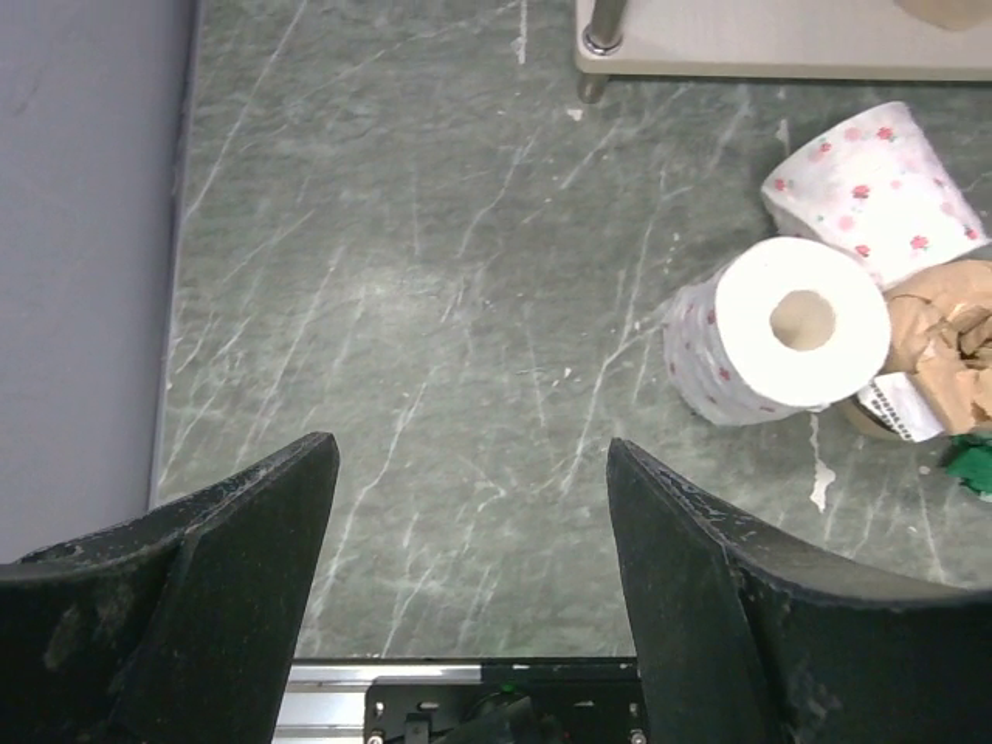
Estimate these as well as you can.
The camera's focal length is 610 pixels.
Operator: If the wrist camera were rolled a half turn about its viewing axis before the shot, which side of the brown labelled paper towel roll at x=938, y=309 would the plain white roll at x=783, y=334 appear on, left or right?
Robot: Right.
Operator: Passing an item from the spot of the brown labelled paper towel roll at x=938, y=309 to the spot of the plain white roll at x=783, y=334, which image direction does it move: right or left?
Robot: Left.
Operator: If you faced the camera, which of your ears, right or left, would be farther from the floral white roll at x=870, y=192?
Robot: Right.
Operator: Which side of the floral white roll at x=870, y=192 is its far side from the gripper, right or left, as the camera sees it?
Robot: Right.
